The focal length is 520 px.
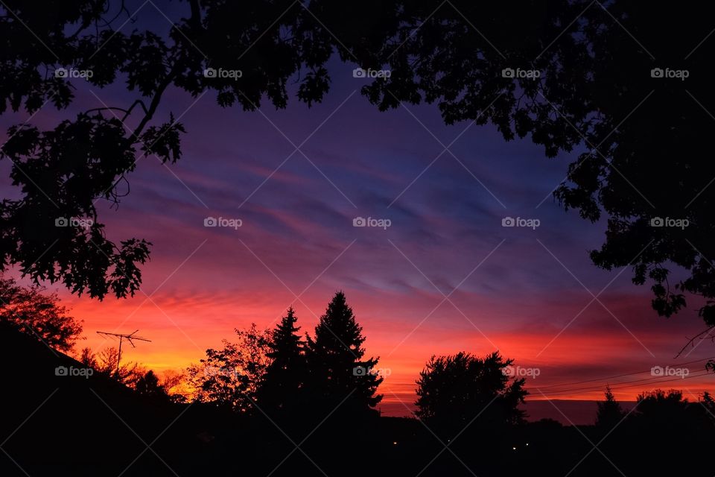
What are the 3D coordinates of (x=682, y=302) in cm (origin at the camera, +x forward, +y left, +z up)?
(1162, -726, -144)

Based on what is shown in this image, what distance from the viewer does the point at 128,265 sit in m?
7.12

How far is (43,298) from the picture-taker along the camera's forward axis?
41.8 metres

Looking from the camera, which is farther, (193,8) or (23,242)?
(193,8)

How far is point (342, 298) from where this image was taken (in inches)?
2462

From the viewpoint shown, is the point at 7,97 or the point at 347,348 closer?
the point at 7,97

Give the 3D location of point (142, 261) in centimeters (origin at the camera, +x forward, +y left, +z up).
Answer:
(721, 298, -31)

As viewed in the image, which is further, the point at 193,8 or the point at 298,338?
the point at 298,338

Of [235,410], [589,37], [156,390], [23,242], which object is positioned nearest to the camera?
[23,242]

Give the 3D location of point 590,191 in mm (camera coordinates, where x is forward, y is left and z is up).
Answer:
(11484, -5140, 1044)

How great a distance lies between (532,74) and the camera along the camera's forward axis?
10.1 meters

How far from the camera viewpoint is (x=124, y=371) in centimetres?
5000

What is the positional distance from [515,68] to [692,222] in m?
4.66

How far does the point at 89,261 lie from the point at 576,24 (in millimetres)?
9257

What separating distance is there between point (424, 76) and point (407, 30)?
114 centimetres

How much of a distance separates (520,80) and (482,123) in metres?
1.22

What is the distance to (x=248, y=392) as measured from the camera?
5053 cm

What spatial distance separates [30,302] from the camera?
41000 millimetres

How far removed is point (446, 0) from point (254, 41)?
351cm

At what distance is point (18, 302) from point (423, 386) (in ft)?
174

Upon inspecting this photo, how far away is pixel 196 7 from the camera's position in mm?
7730

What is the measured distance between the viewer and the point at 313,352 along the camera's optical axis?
5791 centimetres

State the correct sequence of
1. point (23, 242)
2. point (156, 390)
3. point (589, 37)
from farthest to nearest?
point (156, 390) > point (589, 37) > point (23, 242)
